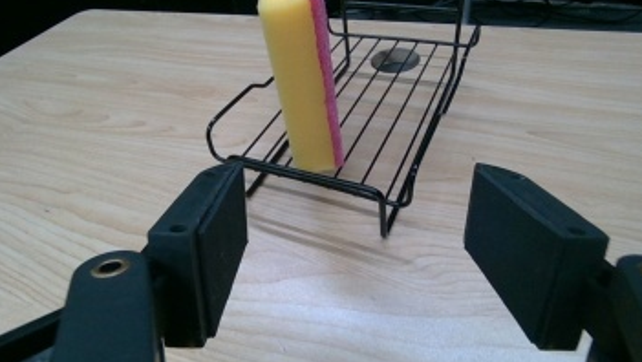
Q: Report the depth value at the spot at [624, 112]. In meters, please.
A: Looks like 0.300 meters.
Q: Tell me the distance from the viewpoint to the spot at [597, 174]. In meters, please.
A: The camera is 0.263 meters from the spot at [597, 174].
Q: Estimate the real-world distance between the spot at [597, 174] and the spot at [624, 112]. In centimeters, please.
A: About 7.8 centimeters.
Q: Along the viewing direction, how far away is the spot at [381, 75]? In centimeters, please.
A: Roughly 38.5 centimeters.
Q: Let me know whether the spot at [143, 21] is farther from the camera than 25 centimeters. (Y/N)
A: Y.
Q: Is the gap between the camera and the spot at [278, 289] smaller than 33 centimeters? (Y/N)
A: Y.
